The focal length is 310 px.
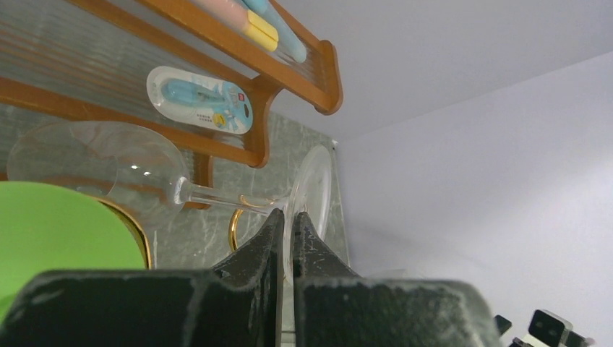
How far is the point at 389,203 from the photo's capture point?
94.1 centimetres

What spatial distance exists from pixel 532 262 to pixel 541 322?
315 millimetres

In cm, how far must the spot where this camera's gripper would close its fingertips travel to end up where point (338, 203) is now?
83.6

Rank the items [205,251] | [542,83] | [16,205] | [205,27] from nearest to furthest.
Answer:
[16,205] < [205,27] < [205,251] < [542,83]

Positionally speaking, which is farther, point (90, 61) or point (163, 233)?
point (163, 233)

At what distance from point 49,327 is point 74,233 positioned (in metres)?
0.093

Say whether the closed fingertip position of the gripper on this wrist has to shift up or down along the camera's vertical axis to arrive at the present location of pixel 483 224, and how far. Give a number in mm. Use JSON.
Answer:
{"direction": "down", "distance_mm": 107}

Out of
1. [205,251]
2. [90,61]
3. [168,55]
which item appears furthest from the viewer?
[205,251]

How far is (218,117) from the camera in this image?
42.8 centimetres

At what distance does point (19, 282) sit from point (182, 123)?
1.014 ft

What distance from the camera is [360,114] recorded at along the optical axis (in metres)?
0.883

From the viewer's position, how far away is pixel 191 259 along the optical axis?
1.695 feet

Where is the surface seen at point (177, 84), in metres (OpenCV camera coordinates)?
(-0.150, -0.107, 0.364)

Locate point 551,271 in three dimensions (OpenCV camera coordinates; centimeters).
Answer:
(55.6, 21.7, 69.7)

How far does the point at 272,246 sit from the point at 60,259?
7.1 cm

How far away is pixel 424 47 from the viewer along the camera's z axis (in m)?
0.611

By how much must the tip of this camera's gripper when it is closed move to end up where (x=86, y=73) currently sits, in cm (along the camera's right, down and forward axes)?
(-20.8, -11.7, 15.2)

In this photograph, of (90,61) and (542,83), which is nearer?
(90,61)

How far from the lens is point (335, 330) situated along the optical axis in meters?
0.030

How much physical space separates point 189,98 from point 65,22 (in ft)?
0.432

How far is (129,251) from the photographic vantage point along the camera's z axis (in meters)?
0.119

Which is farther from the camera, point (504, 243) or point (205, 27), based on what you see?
point (504, 243)

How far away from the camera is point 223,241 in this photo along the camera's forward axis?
581mm

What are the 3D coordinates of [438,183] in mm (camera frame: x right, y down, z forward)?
(370, 24, 867)

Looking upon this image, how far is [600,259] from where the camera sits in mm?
655

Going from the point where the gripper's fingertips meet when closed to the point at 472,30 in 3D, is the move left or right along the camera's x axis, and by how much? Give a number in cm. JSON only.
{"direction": "right", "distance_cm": 31.7}

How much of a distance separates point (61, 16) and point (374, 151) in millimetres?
839
